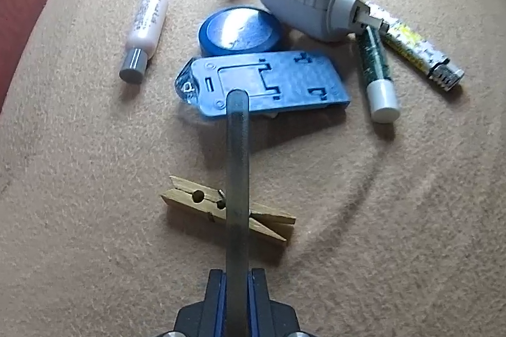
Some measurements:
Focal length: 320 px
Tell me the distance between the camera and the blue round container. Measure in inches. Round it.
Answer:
7 inches.
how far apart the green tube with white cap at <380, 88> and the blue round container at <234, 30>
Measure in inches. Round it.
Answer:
4 inches.
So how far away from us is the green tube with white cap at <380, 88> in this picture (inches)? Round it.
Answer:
6 inches.
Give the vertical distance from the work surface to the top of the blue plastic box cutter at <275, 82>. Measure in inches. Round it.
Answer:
1 inch.
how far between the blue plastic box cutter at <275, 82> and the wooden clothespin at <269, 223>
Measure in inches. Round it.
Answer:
3 inches.
